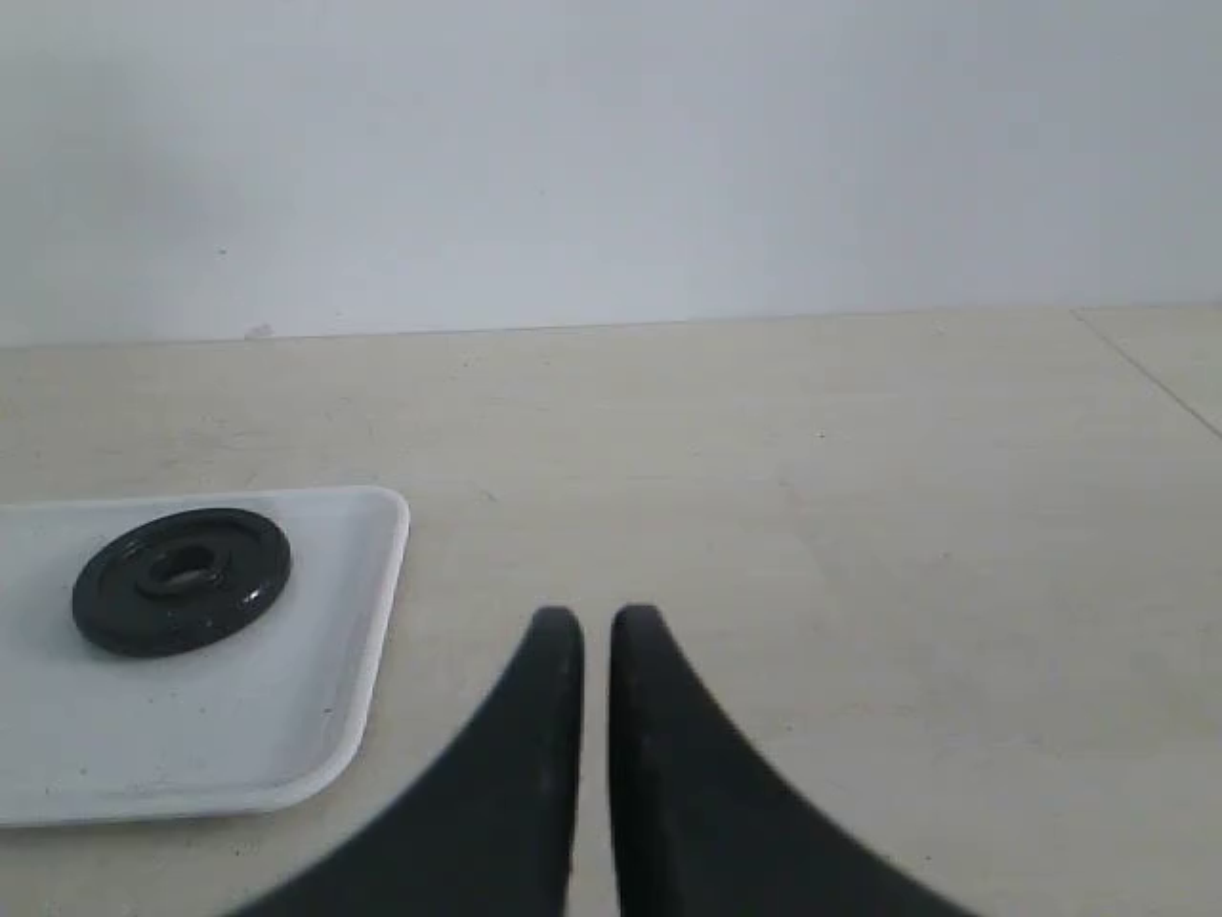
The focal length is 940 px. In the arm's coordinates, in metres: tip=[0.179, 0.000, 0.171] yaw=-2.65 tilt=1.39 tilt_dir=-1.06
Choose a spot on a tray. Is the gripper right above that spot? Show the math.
Tray: at (228, 734)
Where the gripper would land: below the picture
Offset right in the picture ≈ -0.152 m
Offset up in the picture ≈ 0.163 m
Picture right, in the arm's axes = (cos(yaw), sin(yaw)) = (cos(-2.65), sin(-2.65)) = (-0.882, -0.472)
Picture up, in the arm's axes = (-sin(yaw), cos(yaw)) = (0.472, -0.882)
Move = offset right * picture right + offset up * picture up = -0.152 * (-0.882, -0.472) + 0.163 * (0.472, -0.882) = (0.211, -0.072) m
New position = tip + move = (0.179, 0.000) + (0.211, -0.072) = (0.390, -0.072) m
Length of the move = sqrt(0.211^2 + (-0.072)^2) = 0.223 m
Lined up (within 0.02 m)? 0.223 >= 0.02, so no
